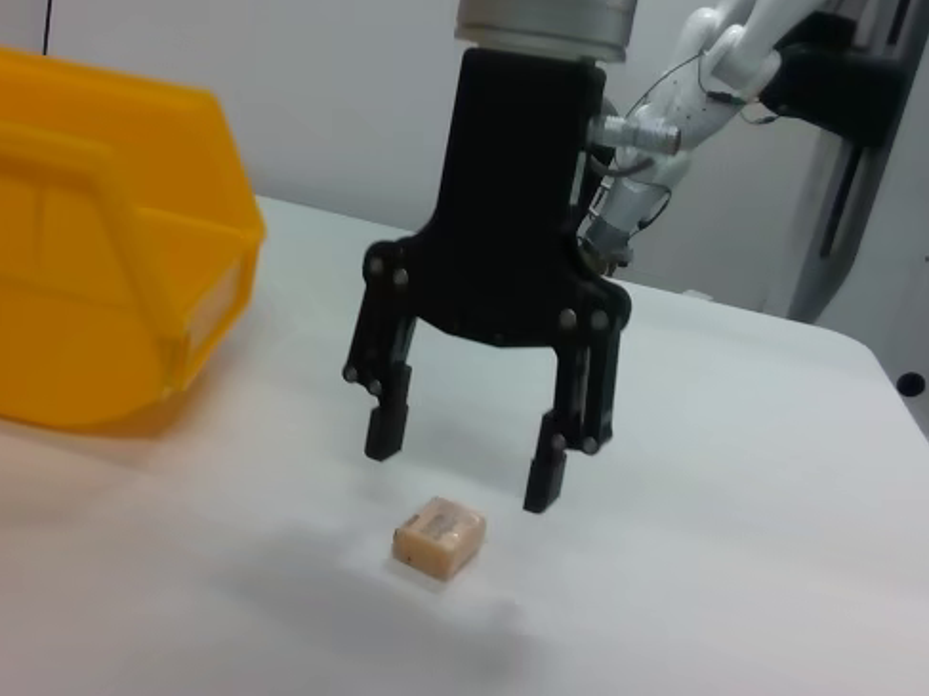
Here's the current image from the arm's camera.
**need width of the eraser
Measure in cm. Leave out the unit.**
3

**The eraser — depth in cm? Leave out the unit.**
41

